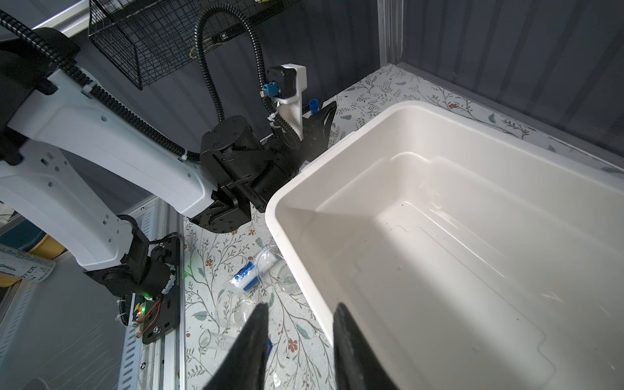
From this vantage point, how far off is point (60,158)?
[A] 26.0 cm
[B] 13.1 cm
A
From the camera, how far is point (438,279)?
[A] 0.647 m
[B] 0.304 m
B
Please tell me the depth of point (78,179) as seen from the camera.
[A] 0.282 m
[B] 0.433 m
A
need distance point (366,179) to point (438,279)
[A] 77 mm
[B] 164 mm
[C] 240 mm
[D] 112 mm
B
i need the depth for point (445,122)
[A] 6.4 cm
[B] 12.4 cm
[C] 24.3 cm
C
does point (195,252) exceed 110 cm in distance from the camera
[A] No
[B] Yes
A
